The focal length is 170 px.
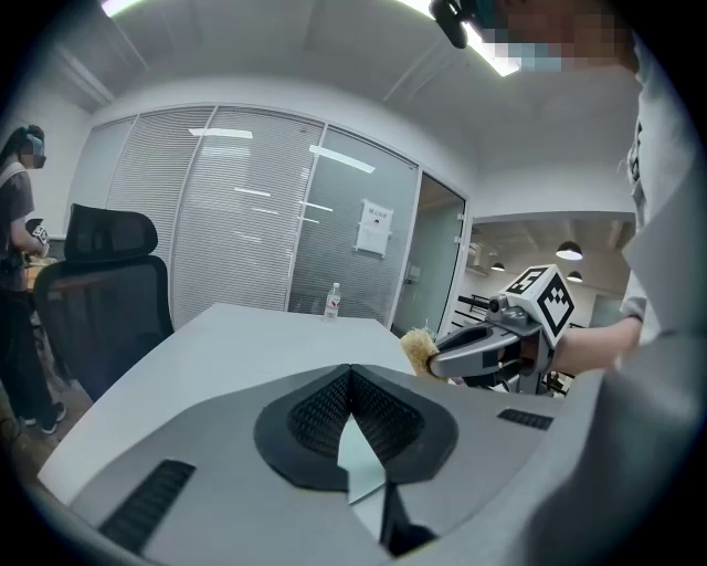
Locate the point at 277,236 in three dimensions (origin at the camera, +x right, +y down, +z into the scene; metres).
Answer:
(-0.553, -0.372, 1.203)

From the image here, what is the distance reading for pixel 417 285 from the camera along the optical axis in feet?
7.553

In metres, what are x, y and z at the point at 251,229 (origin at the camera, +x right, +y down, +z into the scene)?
(-0.743, -0.414, 1.122)

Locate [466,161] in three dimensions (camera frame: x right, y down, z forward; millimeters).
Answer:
(1648, -1715, 1728)

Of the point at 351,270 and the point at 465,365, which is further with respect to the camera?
the point at 351,270

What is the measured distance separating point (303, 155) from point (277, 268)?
3.145ft

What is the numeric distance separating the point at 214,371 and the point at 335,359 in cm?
36.1

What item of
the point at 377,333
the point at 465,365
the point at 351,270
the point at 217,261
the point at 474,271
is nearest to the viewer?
the point at 465,365

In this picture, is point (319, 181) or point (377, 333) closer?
point (377, 333)

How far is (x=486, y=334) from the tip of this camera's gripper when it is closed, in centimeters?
17.5

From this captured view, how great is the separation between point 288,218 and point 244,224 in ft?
1.126

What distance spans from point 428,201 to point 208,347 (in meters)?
2.584

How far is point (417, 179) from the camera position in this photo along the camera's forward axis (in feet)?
5.007

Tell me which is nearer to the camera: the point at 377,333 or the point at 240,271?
the point at 377,333

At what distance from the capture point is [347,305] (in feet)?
4.978

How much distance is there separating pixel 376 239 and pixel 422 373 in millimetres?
1442

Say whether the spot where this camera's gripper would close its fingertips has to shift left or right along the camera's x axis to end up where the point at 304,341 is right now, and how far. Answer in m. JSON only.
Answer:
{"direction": "left", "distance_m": 0.182}

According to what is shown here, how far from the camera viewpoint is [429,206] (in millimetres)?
2145

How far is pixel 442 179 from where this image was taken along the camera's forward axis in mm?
1616

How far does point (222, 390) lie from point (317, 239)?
1.203 meters

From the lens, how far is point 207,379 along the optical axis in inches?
11.43

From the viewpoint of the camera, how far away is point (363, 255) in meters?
1.486

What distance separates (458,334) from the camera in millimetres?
197

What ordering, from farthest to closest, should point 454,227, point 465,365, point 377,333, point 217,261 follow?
point 454,227 → point 217,261 → point 377,333 → point 465,365

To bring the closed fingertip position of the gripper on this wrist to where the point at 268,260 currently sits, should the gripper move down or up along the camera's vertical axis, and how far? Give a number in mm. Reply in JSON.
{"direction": "up", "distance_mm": 237}

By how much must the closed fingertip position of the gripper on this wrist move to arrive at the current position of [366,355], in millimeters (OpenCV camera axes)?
(55, 215, 481)

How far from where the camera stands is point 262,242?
1.170 metres
